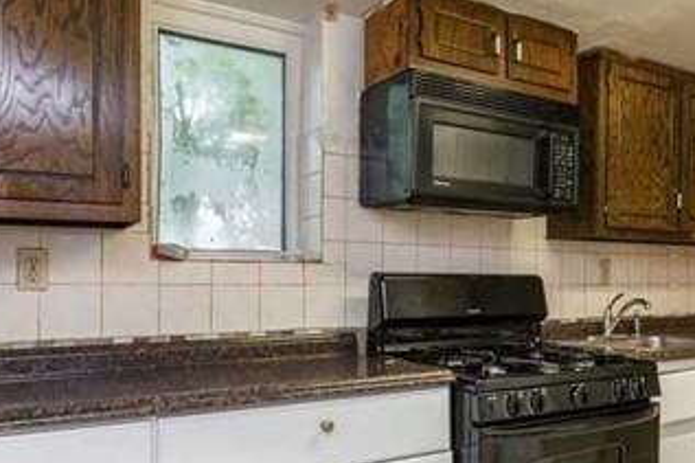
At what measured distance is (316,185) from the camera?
94.7 inches

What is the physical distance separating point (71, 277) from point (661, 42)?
92.4 inches

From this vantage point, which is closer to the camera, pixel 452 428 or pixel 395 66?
pixel 452 428

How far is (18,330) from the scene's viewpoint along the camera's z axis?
1928 millimetres

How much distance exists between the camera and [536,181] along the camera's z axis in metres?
2.40

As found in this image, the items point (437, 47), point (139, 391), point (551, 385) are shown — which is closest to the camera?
point (139, 391)

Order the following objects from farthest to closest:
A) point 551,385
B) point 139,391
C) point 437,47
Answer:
point 437,47
point 551,385
point 139,391

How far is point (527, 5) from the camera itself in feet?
7.75

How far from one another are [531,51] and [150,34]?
4.21ft

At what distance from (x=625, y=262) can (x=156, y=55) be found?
7.26ft

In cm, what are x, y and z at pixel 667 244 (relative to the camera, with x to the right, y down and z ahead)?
(159, 6, 318)

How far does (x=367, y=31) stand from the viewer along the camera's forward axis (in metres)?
2.47

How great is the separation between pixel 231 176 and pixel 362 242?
0.51m

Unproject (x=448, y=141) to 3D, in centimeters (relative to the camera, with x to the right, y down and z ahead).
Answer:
(34, -29, 221)

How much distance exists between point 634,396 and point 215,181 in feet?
5.14

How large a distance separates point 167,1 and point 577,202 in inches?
63.3

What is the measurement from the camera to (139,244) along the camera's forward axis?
2.12m

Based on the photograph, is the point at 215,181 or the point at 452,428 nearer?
the point at 452,428

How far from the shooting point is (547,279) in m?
2.85

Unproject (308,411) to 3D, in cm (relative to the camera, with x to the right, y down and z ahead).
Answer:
(-9, 44, 161)

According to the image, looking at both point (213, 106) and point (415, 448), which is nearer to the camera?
point (415, 448)

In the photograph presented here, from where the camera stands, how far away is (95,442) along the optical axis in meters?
1.41

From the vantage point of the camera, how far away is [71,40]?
1.80 meters
